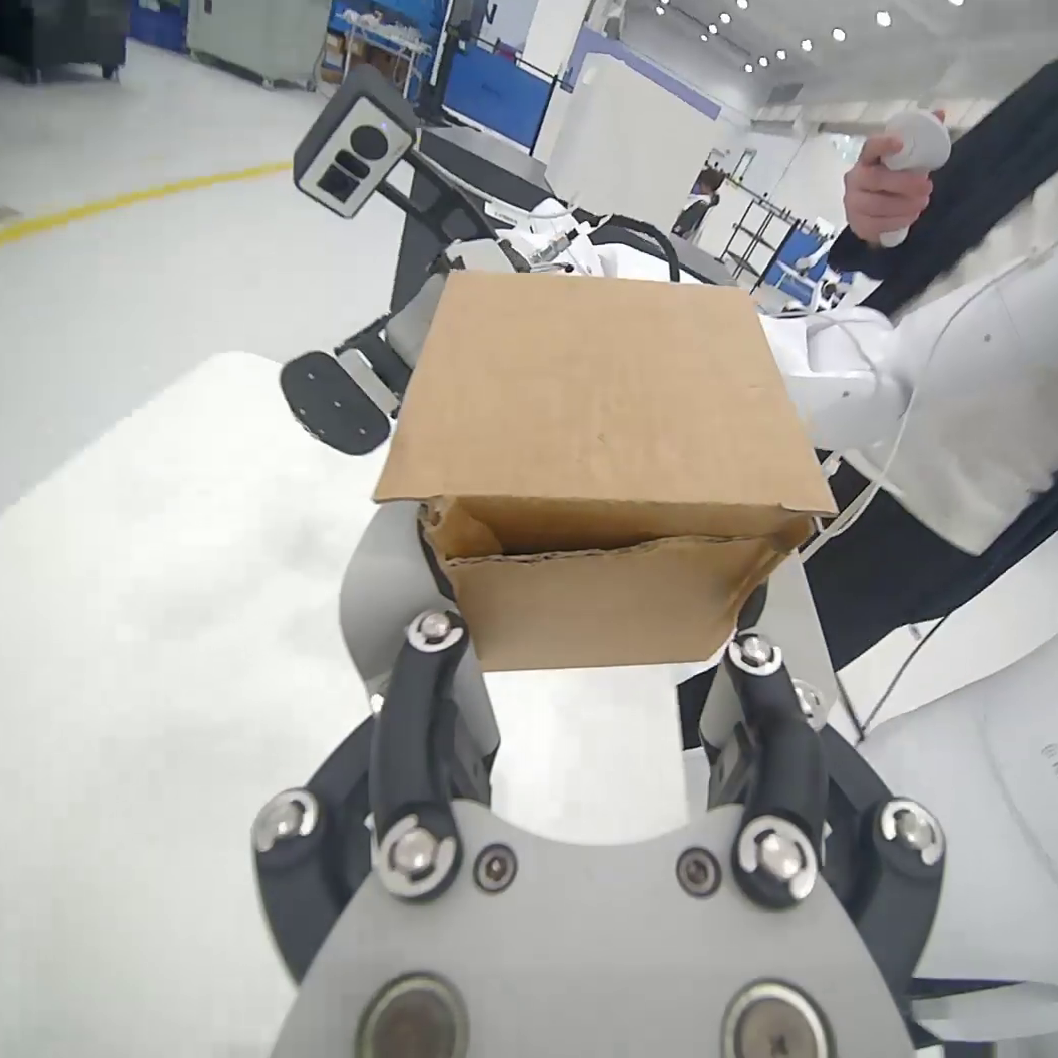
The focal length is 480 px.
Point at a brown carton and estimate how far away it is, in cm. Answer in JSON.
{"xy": [606, 453], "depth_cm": 9.5}
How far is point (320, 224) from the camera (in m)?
2.38
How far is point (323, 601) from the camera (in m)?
0.41
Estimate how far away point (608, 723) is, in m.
0.45
